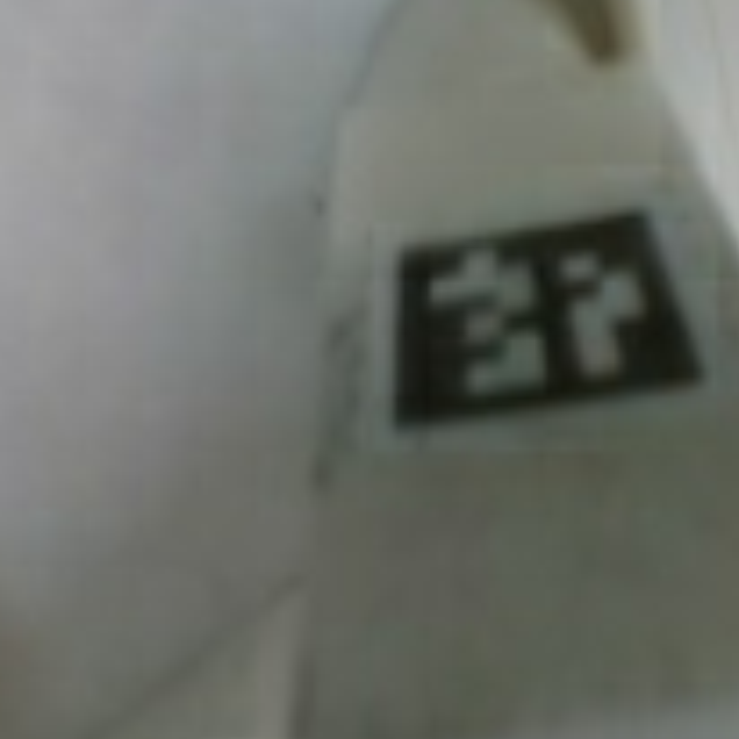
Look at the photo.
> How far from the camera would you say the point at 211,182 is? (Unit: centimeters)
14.5 cm
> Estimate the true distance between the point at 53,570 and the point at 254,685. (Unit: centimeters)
2.8 cm
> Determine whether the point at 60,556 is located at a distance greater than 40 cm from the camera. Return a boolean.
False
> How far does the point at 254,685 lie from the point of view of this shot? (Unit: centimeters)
15.1 cm
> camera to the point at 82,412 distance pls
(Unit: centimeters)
15.2 cm
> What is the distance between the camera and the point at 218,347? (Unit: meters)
0.150 m
